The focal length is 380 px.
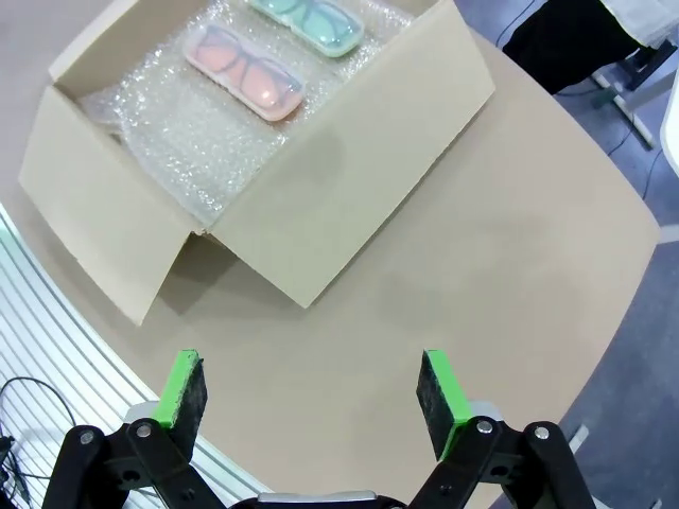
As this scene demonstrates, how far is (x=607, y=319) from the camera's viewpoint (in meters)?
0.411

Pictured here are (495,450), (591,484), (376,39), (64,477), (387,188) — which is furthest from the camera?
(591,484)

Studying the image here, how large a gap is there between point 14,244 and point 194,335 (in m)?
0.287

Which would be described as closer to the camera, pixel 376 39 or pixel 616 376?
pixel 376 39

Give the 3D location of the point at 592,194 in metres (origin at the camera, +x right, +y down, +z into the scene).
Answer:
(0.331, -0.088, 0.425)

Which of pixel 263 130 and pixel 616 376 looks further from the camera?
pixel 616 376

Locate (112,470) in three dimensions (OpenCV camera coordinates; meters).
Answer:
(-0.060, 0.055, 0.079)

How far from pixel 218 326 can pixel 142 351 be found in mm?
94

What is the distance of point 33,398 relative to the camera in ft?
1.165

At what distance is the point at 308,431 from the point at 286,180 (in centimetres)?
25.5

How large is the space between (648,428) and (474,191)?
1624 mm

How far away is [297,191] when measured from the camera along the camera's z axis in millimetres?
321

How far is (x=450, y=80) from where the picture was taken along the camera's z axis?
1.192 ft

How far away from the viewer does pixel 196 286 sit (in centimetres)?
38.4

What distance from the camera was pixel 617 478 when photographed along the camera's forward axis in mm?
1151

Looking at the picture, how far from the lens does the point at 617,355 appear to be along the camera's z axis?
3.874 ft

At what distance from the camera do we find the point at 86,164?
29.1cm

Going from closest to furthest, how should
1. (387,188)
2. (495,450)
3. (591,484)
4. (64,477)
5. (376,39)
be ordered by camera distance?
(64,477)
(495,450)
(387,188)
(376,39)
(591,484)

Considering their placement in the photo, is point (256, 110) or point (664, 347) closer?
point (256, 110)

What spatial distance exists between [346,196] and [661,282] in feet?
5.287

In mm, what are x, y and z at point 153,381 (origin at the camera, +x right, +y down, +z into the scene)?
(-203, 130, 374)

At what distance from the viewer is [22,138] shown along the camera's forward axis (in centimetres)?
38.1

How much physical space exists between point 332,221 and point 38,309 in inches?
14.70
